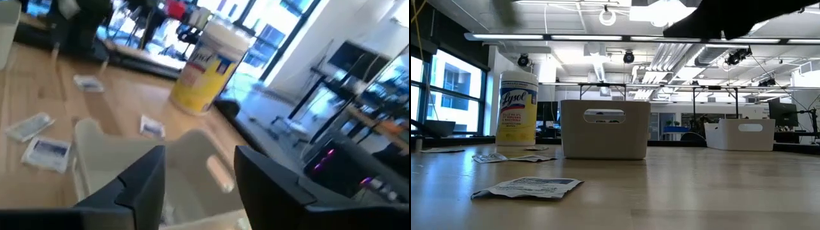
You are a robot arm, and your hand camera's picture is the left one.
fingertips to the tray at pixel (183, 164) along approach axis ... 23 cm
